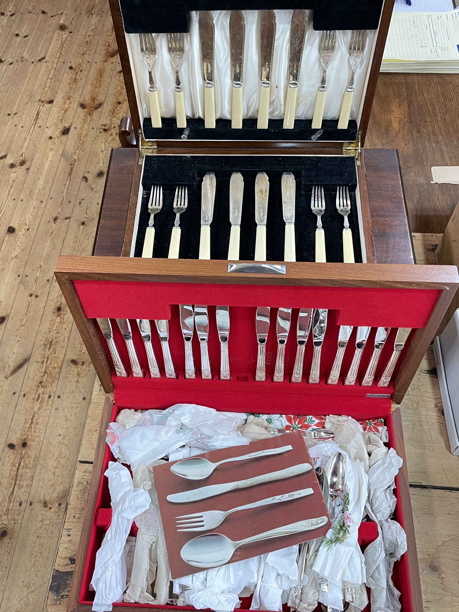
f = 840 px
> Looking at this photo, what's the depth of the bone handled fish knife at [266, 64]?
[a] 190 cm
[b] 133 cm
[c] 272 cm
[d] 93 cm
[b]
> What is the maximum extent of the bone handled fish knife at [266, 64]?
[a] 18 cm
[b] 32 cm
[a]
